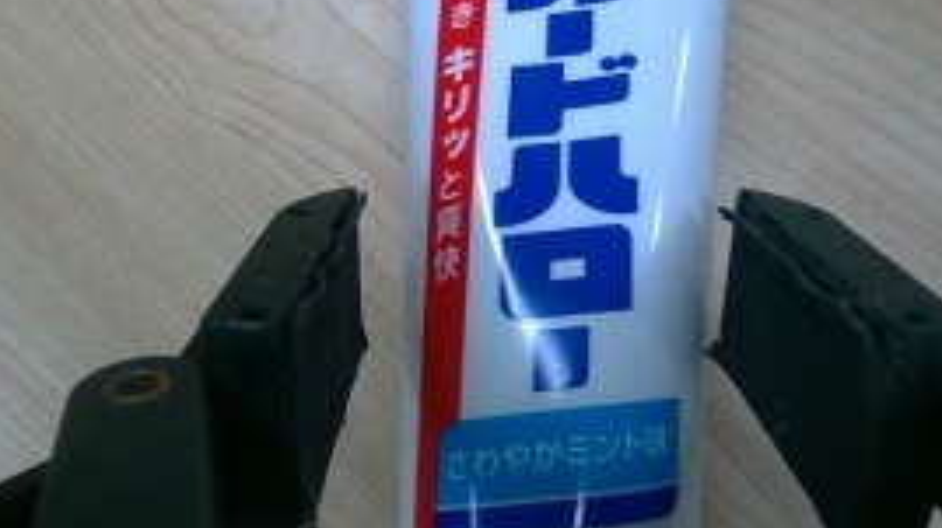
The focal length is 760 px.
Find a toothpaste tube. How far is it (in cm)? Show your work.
Position in the image: (562, 211)
Edges: (411, 229), (709, 229)
Size in pixels = 709 − 411 = 298 px
True size ≈ 3.9 cm
Distance = focal length × true size ÷ size in pixels = 760 × 3.9 ÷ 298 = 9.9 cm
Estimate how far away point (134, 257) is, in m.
0.139
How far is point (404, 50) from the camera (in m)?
0.129
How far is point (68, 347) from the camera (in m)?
0.137
